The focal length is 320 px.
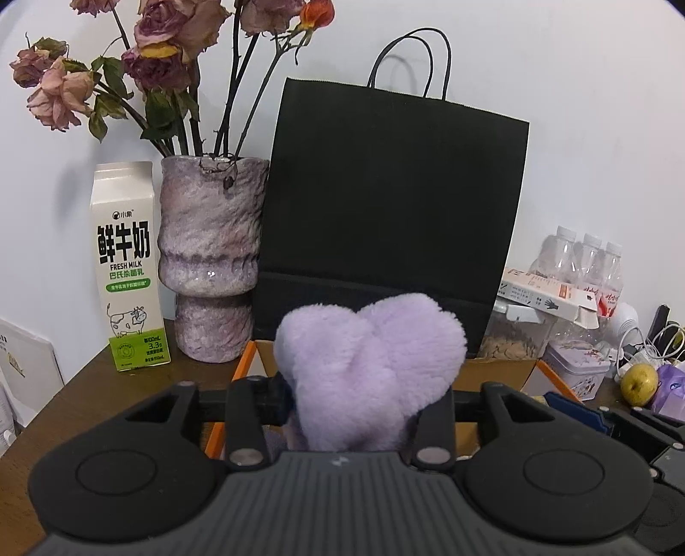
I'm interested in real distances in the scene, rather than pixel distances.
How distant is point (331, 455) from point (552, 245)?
0.47 m

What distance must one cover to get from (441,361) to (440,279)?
24.3 cm

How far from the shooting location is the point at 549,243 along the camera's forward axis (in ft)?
1.33

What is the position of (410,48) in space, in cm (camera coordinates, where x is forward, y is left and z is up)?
(32.9, -9.2, 31.1)

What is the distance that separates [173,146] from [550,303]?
17.88 inches

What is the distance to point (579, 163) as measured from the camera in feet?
1.20

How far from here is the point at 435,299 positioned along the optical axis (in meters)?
0.32

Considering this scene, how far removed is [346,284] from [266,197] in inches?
4.62

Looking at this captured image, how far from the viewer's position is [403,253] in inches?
12.16

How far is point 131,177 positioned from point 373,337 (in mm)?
318

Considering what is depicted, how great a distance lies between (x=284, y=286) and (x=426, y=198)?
165mm

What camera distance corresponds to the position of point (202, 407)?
8.8 centimetres

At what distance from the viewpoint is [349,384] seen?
0.08 metres

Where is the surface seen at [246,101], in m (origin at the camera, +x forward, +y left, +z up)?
(0.353, 0.123, 0.239)

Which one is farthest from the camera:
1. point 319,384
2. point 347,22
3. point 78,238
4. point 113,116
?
point 78,238

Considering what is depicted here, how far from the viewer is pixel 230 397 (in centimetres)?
8.5

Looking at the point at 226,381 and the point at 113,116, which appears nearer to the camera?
the point at 113,116

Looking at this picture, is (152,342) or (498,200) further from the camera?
(152,342)

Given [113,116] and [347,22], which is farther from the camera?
[347,22]

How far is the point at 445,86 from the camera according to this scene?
34.3 cm

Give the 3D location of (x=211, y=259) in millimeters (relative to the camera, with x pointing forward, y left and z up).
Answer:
(304, 131, 25)

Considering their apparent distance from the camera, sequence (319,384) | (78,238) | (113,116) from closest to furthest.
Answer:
1. (319,384)
2. (113,116)
3. (78,238)

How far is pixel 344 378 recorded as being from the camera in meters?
0.08
